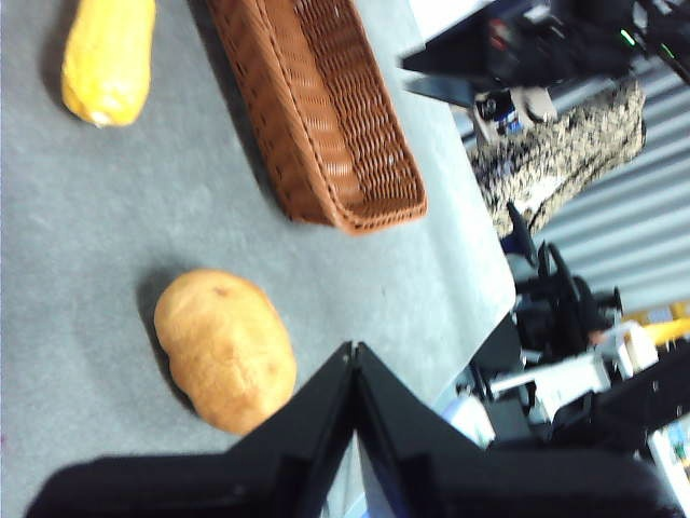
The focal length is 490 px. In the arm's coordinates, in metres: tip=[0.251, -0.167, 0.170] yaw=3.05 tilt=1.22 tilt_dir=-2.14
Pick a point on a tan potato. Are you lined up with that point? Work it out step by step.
Tan potato: at (221, 334)
Where the gripper would land if it went straight down: (68, 456)
Error right in the image ~ 0.034 m
Error up in the image ~ 0.057 m
Image right, in the arm's axes = (cos(yaw), sin(yaw)) = (cos(3.05), sin(3.05)) = (-0.996, 0.091)
Image up, in the arm's axes = (-sin(yaw), cos(yaw)) = (-0.091, -0.996)
Move = error right * image right + error up * image up = 0.034 * (-0.996, 0.091) + 0.057 * (-0.091, -0.996) = (-0.039, -0.054) m
Target = tip + move = (0.251, -0.167) + (-0.039, -0.054) = (0.212, -0.221) m
Length of the move = sqrt((-0.039)**2 + (-0.054)**2) = 0.067 m
Lined up (within 0.02 m)? 0.067 >= 0.02, so no
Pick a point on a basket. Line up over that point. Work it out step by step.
Basket: at (341, 166)
Where the gripper would land if it went straight down: (68, 456)
Error right in the image ~ 0.164 m
Error up in the image ~ 0.306 m
Image right, in the arm's axes = (cos(yaw), sin(yaw)) = (cos(3.05), sin(3.05)) = (-0.996, 0.091)
Image up, in the arm's axes = (-sin(yaw), cos(yaw)) = (-0.091, -0.996)
Move = error right * image right + error up * image up = 0.164 * (-0.996, 0.091) + 0.306 * (-0.091, -0.996) = (-0.191, -0.290) m
Target = tip + move = (0.251, -0.167) + (-0.191, -0.290) = (0.060, -0.457) m
Length of the move = sqrt((-0.191)**2 + (-0.290)**2) = 0.347 m
Lined up before the move (within 0.02 m)? 0.347 >= 0.02, so no
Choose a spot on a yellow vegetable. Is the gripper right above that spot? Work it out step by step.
Yellow vegetable: at (106, 65)
Where the gripper would land if it went straight down: (68, 456)
Error right in the image ~ -0.061 m (as if seen from straight overhead; perspective puts the point's pixel right of the landing spot)
Error up in the image ~ 0.172 m
Image right, in the arm's axes = (cos(yaw), sin(yaw)) = (cos(3.05), sin(3.05)) = (-0.996, 0.091)
Image up, in the arm's axes = (-sin(yaw), cos(yaw)) = (-0.091, -0.996)
Move = error right * image right + error up * image up = -0.061 * (-0.996, 0.091) + 0.172 * (-0.091, -0.996) = (0.045, -0.177) m
Target = tip + move = (0.251, -0.167) + (0.045, -0.177) = (0.296, -0.344) m
Length of the move = sqrt(0.045**2 + (-0.177)**2) = 0.183 m
Lined up (within 0.02 m)? 0.183 >= 0.02, so no
